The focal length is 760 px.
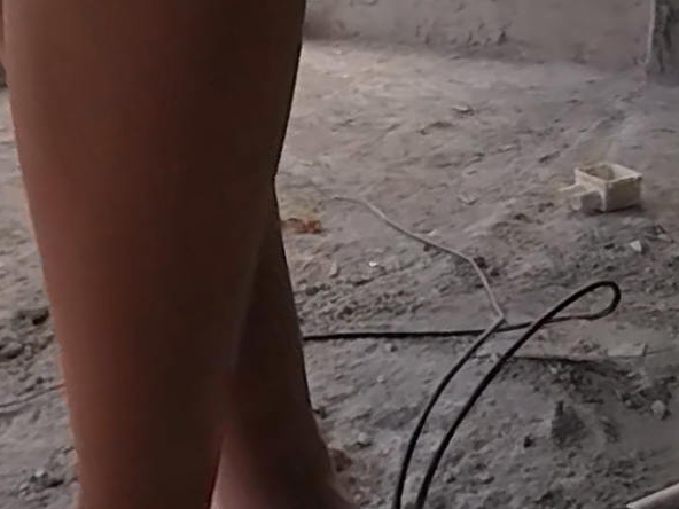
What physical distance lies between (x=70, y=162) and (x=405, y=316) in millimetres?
611

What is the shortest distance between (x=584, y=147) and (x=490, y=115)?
437mm

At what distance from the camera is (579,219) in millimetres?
1084

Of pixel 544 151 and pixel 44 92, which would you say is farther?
pixel 544 151

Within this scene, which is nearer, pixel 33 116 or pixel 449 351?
pixel 33 116

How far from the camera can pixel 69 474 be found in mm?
652

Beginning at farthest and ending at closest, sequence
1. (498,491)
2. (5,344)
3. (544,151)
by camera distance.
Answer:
(544,151), (5,344), (498,491)

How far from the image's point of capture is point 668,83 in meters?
2.122

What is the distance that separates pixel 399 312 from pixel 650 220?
1.485ft

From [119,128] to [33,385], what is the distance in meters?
0.618

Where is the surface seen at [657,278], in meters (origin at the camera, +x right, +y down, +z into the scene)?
(0.390, 0.029, 0.892)

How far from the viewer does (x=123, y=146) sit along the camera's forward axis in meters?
0.231

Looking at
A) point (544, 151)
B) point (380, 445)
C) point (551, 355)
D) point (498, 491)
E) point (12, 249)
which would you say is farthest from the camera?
point (544, 151)

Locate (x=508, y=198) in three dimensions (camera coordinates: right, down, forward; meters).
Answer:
(0.274, -0.090, 1.196)

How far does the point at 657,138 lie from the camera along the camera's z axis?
5.058ft

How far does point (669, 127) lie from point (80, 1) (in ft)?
5.188

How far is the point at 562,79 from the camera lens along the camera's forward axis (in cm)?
238.9

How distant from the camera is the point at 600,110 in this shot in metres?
1.725

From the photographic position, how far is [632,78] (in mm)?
2293

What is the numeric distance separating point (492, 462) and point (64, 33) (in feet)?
1.607

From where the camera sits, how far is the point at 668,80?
214.5 centimetres

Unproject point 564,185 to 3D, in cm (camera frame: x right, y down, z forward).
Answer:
(37.1, -11.4, 120.5)

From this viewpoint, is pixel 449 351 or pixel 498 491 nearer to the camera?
pixel 498 491
